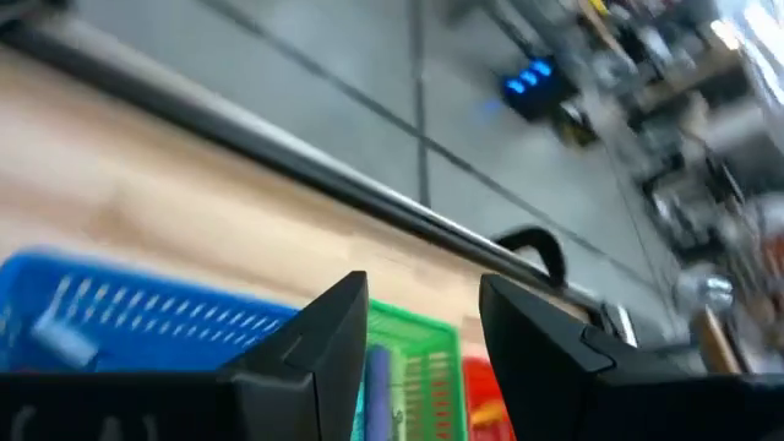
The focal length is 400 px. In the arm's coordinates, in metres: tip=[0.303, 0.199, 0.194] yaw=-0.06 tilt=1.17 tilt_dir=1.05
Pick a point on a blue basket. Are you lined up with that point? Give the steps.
Blue basket: pixel (96, 317)
Spot straight below the gripper: (165, 398)
Error right in the picture ≈ -0.049 m
Error up in the picture ≈ 0.026 m
Picture right, in the arm's axes = (cos(yaw), sin(yaw)) = (cos(-0.06), sin(-0.06)) = (0.998, -0.060)
Picture up, in the arm's axes = (-sin(yaw), cos(yaw)) = (0.060, 0.998)
Move = error right × picture right + error up × picture up = -0.049 × (0.998, -0.060) + 0.026 × (0.060, 0.998) = (-0.047, 0.029) m
New position = tip + move = (0.303, 0.199) + (-0.047, 0.029) = (0.256, 0.228) m
Length of the move = √((-0.047)² + 0.029²) = 0.055 m
Lined up (within 0.02 m)? 0.055 ≥ 0.02, so no
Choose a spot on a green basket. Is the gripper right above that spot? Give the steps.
Green basket: pixel (420, 338)
Spot straight below the gripper: (165, 398)
Error right in the picture ≈ 0.158 m
Error up in the picture ≈ 0.062 m
Picture right, in the arm's axes = (cos(yaw), sin(yaw)) = (cos(-0.06), sin(-0.06)) = (0.998, -0.060)
Picture up, in the arm's axes = (-sin(yaw), cos(yaw)) = (0.060, 0.998)
Move = error right × picture right + error up × picture up = 0.158 × (0.998, -0.060) + 0.062 × (0.060, 0.998) = (0.161, 0.052) m
New position = tip + move = (0.303, 0.199) + (0.161, 0.052) = (0.464, 0.251) m
Length of the move = √(0.161² + 0.052²) = 0.169 m
Lined up (within 0.02 m)? 0.169 ≥ 0.02, so no
